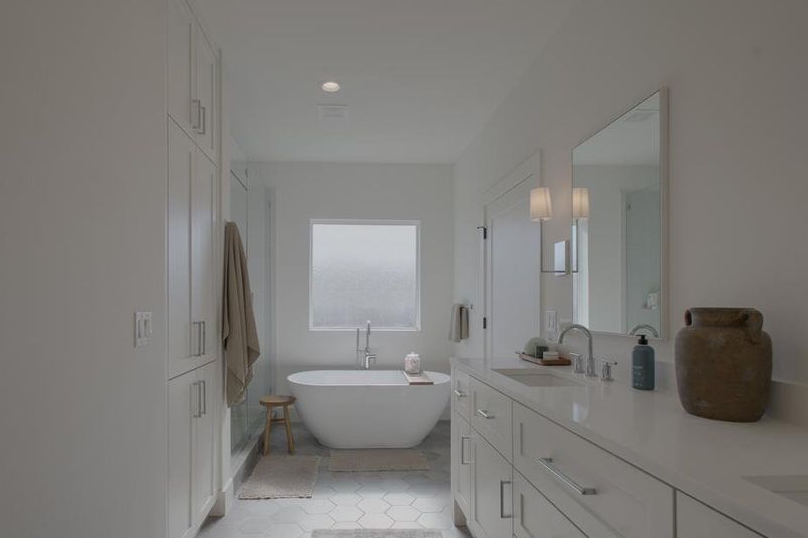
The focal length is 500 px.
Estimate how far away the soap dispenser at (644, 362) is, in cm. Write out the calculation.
Edges: (644, 334), (644, 390)
Actual span ≈ 19.4 cm
Apparent span = 390 - 334 = 56 px
Depth = focal length * actual span / apparent span = 500 * 19.4 / 56 = 173.2 cm
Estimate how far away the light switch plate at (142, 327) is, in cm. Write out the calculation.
Edges: (142, 311), (142, 346)
Actual span ≈ 12.2 cm
Apparent span = 346 - 311 = 35 px
Depth = focal length * actual span / apparent span = 500 * 12.2 / 35 = 174.3 cm
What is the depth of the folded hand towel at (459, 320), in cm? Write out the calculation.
Edges: (459, 303), (459, 342)
Actual span ≈ 35.0 cm
Apparent span = 342 - 303 = 39 px
Depth = focal length * actual span / apparent span = 500 * 35.0 / 39 = 448.7 cm
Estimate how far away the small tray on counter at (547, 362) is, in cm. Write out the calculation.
Edges: (520, 358), (570, 359)
Actual span ≈ 24.0 cm
Apparent span = sqrt((570 - 520)^2 + (359 - 358)^2) = 50 px
Depth = focal length * actual span / apparent span = 500 * 24.0 / 50 = 240.0 cm
